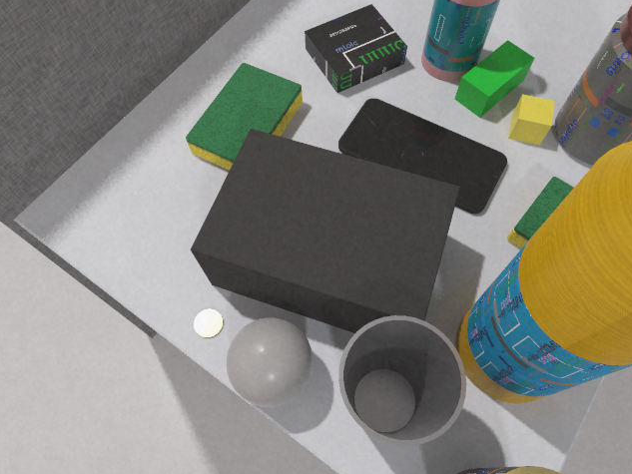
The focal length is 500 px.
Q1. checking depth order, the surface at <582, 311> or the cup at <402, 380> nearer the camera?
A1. the surface at <582, 311>

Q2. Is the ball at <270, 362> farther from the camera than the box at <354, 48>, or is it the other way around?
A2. the box

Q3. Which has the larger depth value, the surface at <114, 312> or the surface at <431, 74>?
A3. the surface at <114, 312>

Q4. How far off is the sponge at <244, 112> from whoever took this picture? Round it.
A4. 0.50 m

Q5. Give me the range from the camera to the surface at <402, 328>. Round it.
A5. 0.33 m

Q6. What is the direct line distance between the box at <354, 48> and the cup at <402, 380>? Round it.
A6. 0.34 m

